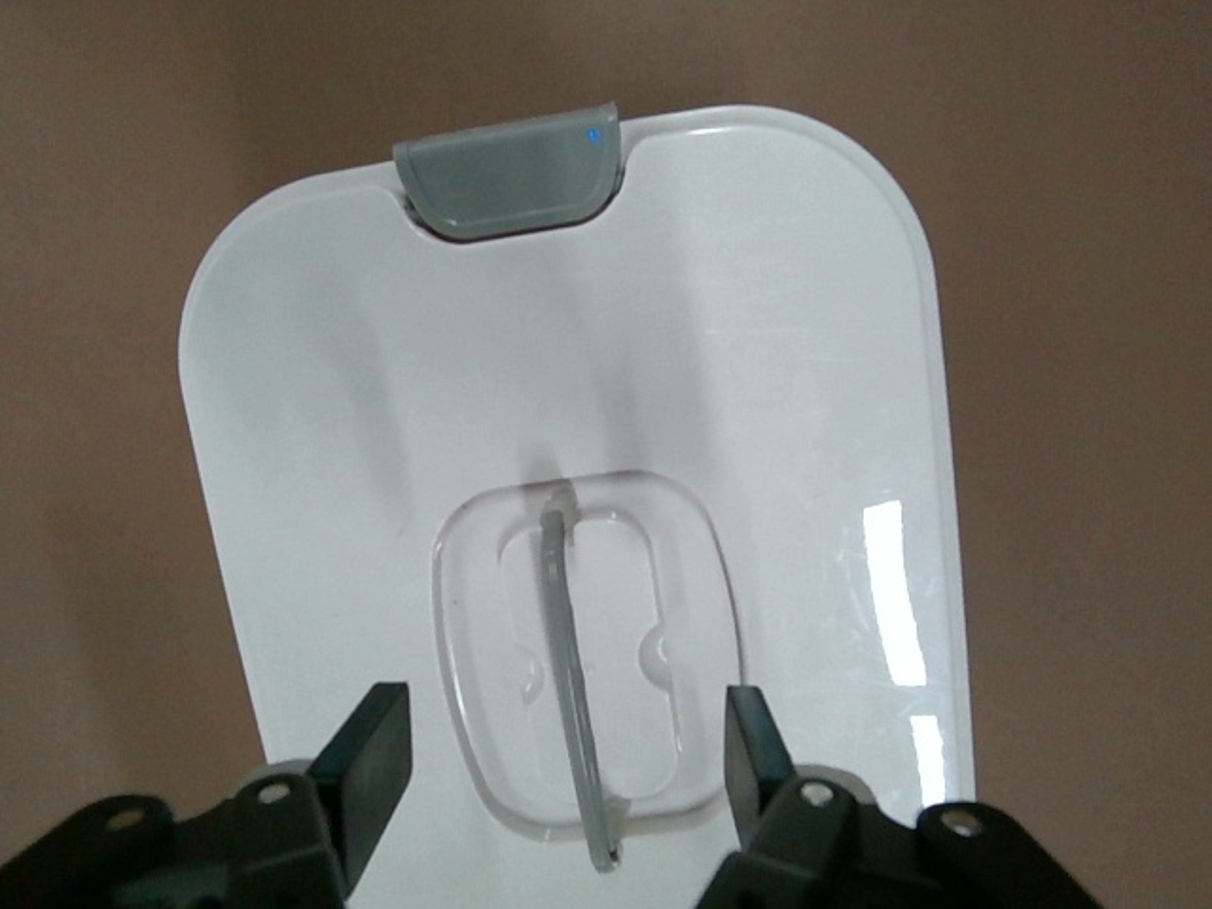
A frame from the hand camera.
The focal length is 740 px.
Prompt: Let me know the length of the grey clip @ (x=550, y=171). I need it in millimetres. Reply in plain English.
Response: 60 mm, roughly.

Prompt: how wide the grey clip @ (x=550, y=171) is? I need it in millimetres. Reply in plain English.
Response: Maybe 29 mm.

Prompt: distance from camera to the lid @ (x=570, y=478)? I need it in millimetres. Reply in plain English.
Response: Maybe 226 mm.

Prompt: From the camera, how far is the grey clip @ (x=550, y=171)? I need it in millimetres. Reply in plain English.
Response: Roughly 204 mm from the viewpoint.

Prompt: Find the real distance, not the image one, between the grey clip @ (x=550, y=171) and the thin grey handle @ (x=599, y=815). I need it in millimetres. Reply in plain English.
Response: That's roughly 205 mm.

